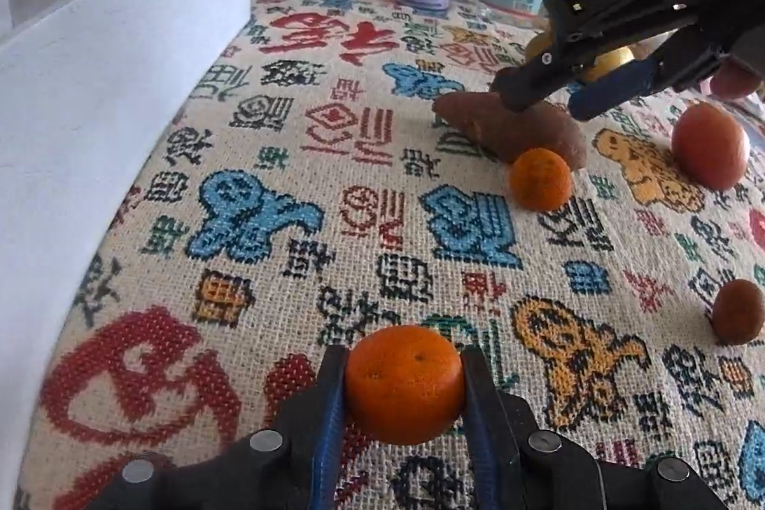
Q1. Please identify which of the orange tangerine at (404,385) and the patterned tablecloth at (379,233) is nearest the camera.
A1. The orange tangerine is nearer the lens.

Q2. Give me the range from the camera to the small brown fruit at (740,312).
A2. Close to 150 millimeters.

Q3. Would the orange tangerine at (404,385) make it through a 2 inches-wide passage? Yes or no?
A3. Yes.

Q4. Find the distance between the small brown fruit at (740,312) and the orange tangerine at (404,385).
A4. Estimated: 162 millimeters.

